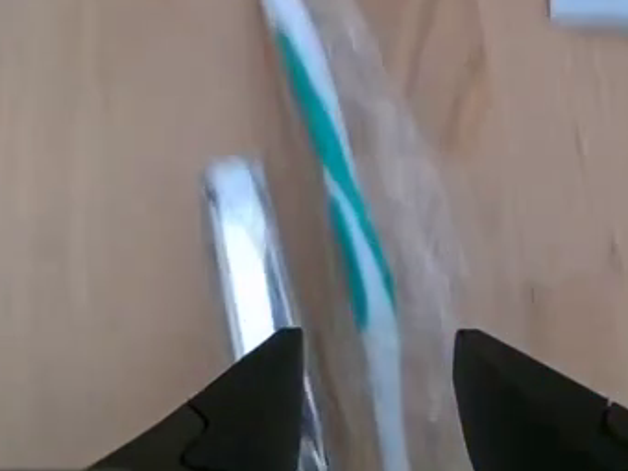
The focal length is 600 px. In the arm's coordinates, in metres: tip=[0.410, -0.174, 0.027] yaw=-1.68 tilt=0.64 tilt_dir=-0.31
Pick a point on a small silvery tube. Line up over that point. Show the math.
Small silvery tube: at (253, 290)
Where the gripper would land: (354, 374)
Offset right in the picture ≈ -0.024 m
Offset up in the picture ≈ 0.016 m
Picture right, in the arm's axes = (cos(yaw), sin(yaw)) = (cos(-1.68), sin(-1.68)) = (-0.109, -0.994)
Picture up, in the arm's axes = (-sin(yaw), cos(yaw)) = (0.994, -0.109)
Move = offset right × picture right + offset up × picture up = -0.024 × (-0.109, -0.994) + 0.016 × (0.994, -0.109) = (0.019, 0.022) m
New position = tip + move = (0.410, -0.174) + (0.019, 0.022) = (0.429, -0.152) m
Distance to move = √(0.019² + 0.022²) = 0.029 m
Lined up to begin with (within 0.02 m)? 0.029 ≥ 0.02, so no
